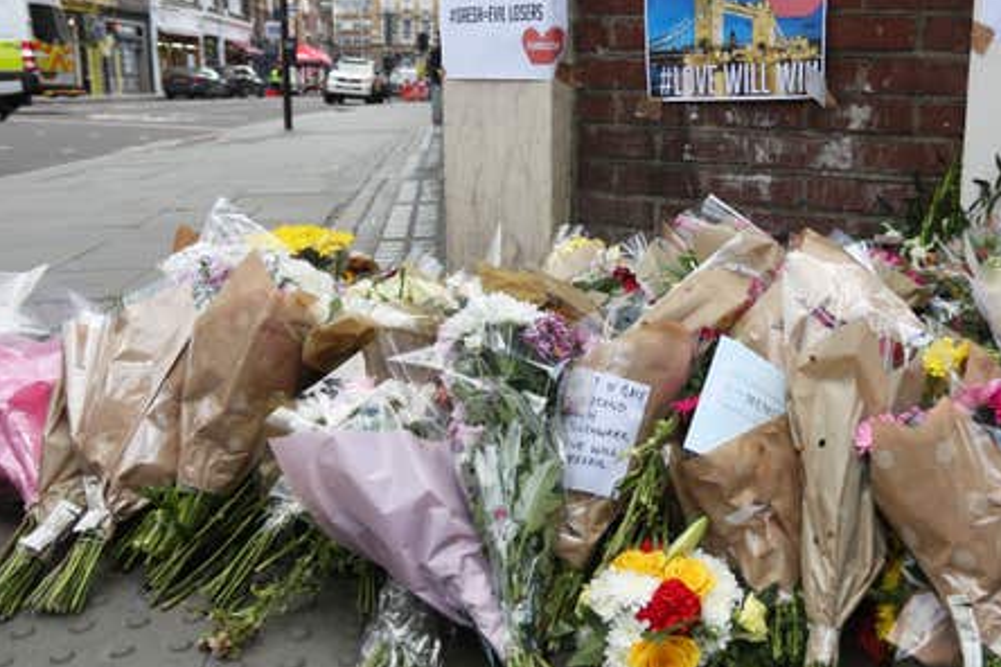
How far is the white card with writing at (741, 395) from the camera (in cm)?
233.4
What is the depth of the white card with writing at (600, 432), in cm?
241.0
